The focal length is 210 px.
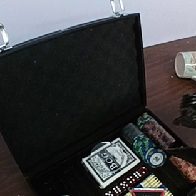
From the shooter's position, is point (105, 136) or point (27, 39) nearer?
point (105, 136)

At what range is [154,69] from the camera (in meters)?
0.62

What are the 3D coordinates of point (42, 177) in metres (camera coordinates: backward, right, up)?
(-0.337, -0.096, -0.137)

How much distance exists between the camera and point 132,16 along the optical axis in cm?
36.6

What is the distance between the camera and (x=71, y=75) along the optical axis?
13.27 inches

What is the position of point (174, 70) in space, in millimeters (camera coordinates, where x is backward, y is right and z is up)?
(-625, 237, 85)

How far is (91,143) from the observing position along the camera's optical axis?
15.16 inches

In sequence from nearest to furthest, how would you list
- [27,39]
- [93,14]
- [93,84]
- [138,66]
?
[93,84], [138,66], [27,39], [93,14]

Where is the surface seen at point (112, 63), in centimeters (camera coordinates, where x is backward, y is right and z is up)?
(-38.3, 2.8, 6.3)

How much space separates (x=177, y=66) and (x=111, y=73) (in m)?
0.31

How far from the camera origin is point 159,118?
0.48 m

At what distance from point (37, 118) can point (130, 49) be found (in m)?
0.22

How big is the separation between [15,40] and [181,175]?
470mm

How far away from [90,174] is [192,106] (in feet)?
0.71

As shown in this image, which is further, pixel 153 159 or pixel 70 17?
pixel 70 17

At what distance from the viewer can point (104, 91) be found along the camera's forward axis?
0.39 m

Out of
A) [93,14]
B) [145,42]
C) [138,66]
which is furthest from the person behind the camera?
[145,42]

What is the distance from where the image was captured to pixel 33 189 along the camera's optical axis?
317 millimetres

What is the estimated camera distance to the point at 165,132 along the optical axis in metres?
0.40

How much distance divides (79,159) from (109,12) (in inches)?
15.94

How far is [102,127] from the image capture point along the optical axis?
0.41m

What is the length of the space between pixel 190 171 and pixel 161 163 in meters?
0.06
